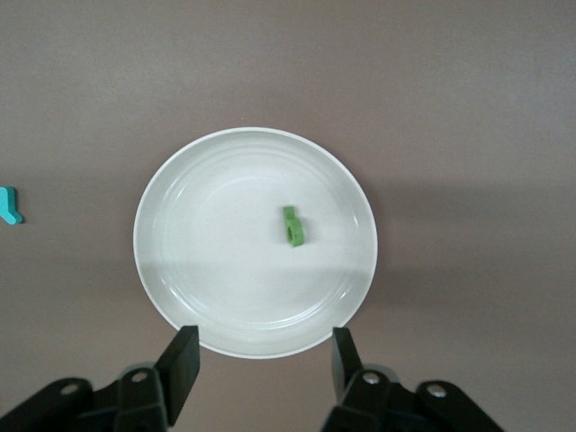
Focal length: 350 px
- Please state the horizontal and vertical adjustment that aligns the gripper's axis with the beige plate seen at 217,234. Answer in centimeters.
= 5.1 to the left, then 2.9 up
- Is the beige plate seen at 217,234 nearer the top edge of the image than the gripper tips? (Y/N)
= Y.
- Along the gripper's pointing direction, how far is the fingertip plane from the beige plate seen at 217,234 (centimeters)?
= 14.2
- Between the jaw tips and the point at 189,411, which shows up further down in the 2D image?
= The point at 189,411.
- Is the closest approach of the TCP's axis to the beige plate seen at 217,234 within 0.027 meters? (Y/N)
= N.
